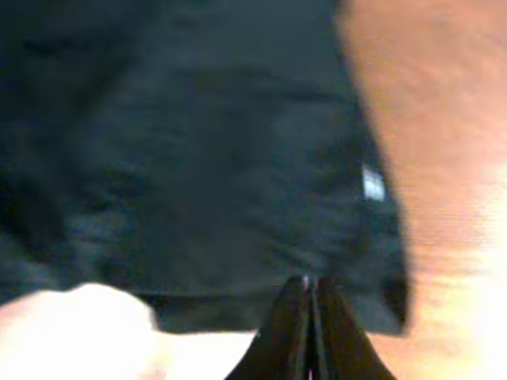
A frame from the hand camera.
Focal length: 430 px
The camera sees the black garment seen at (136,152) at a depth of 31.3 cm.
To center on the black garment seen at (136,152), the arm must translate left.
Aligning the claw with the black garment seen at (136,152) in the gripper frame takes 12.9 cm left and 6.6 cm down.
